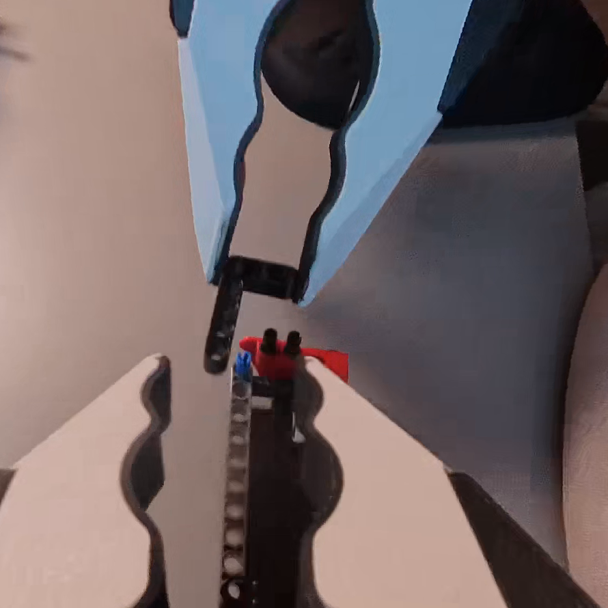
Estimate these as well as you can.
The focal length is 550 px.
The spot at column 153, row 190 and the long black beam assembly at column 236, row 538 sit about 161 mm from each other.
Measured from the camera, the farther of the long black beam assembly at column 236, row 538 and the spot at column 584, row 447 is the spot at column 584, row 447.
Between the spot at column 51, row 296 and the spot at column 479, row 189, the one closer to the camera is the spot at column 51, row 296.
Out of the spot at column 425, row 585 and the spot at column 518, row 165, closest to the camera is the spot at column 425, row 585.
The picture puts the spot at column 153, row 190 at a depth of 255 mm.
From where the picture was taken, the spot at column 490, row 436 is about 214 mm away.
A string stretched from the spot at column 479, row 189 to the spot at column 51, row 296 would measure 204 mm.
